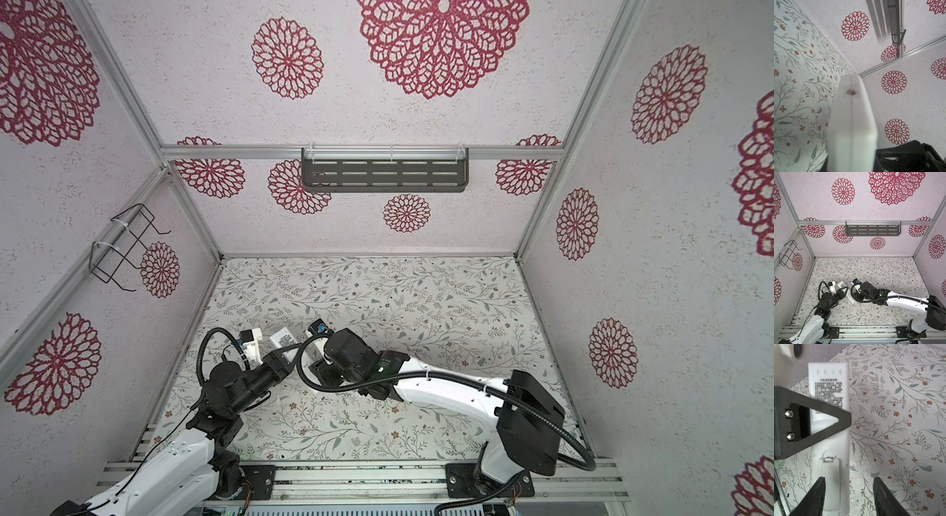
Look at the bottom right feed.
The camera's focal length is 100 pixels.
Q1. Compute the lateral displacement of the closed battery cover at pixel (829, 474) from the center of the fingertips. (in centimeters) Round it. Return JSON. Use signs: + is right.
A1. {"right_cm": -2}

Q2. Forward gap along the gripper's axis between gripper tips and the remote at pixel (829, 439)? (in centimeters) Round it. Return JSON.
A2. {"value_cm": 3}

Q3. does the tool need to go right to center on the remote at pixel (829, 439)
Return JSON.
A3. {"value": false}

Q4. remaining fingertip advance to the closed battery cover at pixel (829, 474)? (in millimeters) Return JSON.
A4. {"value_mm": 16}

